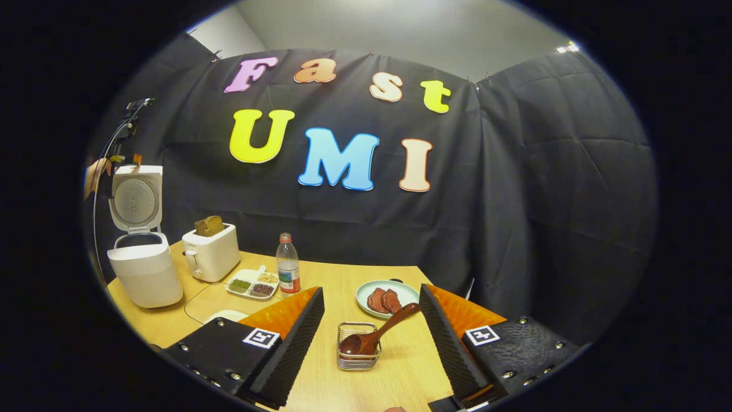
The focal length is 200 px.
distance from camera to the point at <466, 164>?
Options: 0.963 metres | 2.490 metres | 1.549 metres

0.963 metres

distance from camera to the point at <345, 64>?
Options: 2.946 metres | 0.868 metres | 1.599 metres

0.868 metres

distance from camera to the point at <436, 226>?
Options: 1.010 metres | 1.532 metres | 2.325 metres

1.010 metres

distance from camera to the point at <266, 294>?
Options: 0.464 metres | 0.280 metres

0.464 metres

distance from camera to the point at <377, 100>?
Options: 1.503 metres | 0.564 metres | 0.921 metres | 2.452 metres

0.921 metres

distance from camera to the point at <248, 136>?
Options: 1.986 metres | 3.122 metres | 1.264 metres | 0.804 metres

0.804 metres

